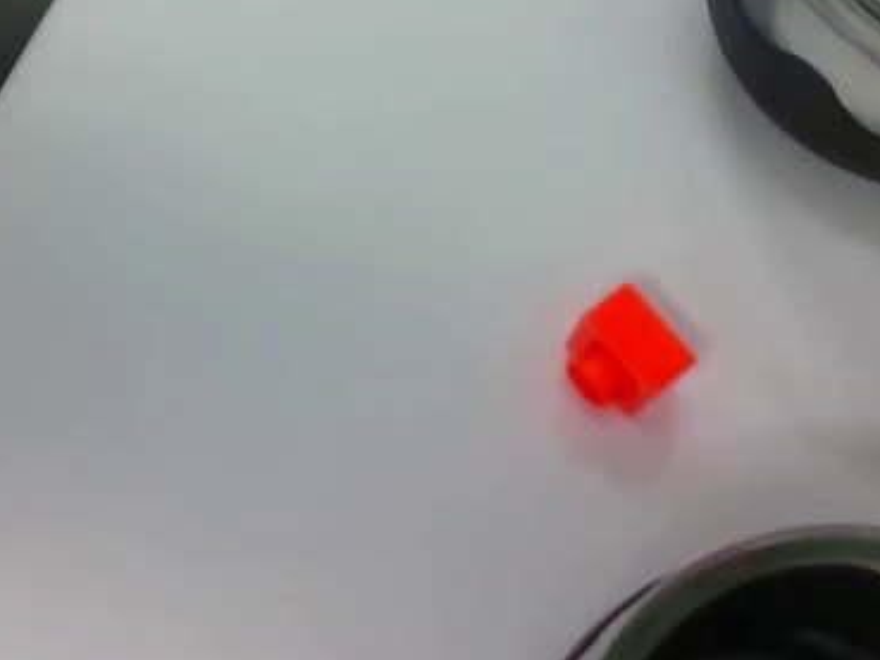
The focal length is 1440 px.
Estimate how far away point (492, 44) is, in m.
0.248
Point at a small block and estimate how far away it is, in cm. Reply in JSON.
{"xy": [626, 351], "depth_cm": 21.3}
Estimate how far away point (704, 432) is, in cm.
22.1
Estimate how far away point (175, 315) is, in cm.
22.7
